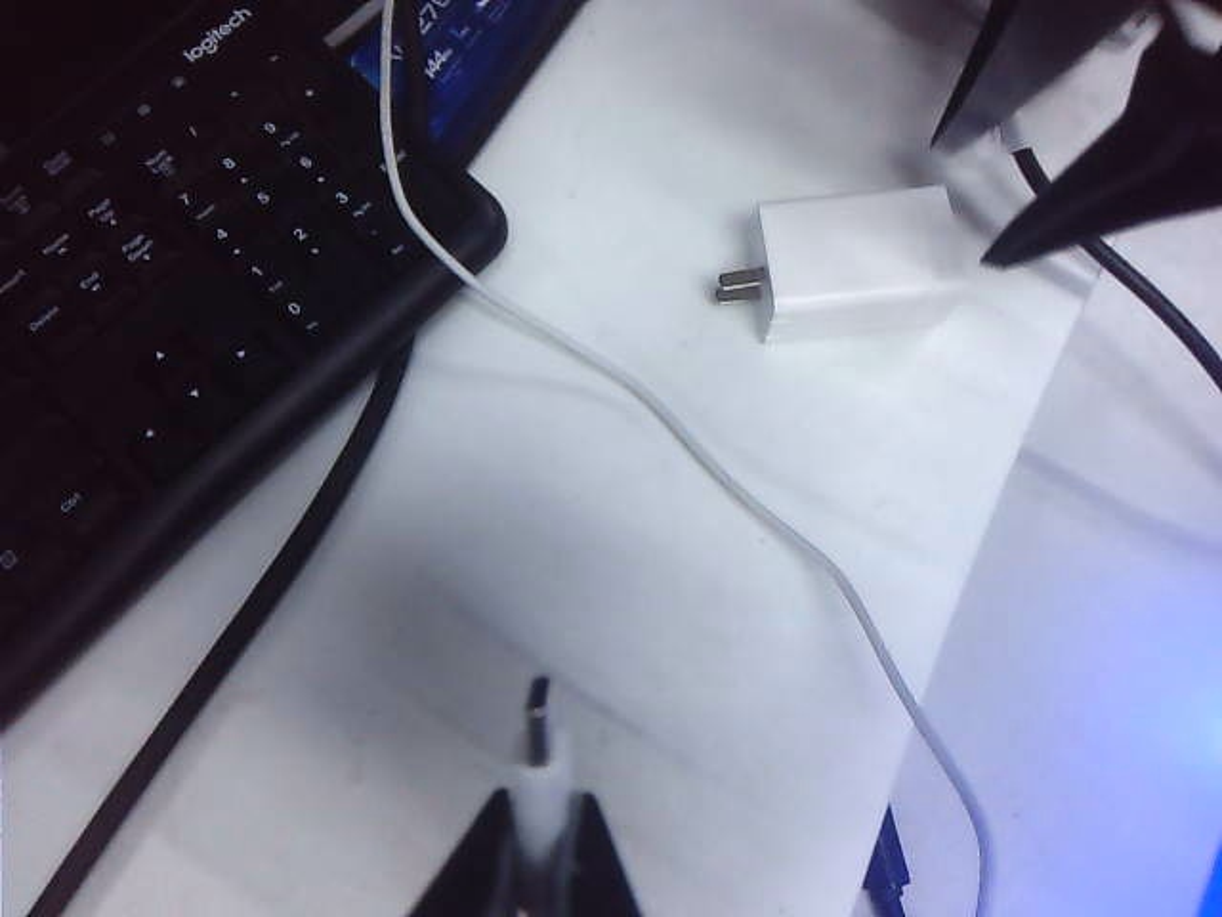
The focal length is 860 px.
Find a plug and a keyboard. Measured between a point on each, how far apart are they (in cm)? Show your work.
Plug: pixel (850, 262), depth ≈ 29.0 cm
Keyboard: pixel (214, 266), depth ≈ 29.5 cm
Difference in the image plane ≈ 21.4 cm
Depth difference = 29.5 − 29.0 = 0.5 cm
Total distance = √(difference in the image plane² + depth difference²) = √(21.4² + 0.5²) = 21.4 cm
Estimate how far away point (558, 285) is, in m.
0.330
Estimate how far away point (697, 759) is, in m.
0.281
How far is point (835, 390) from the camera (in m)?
0.316
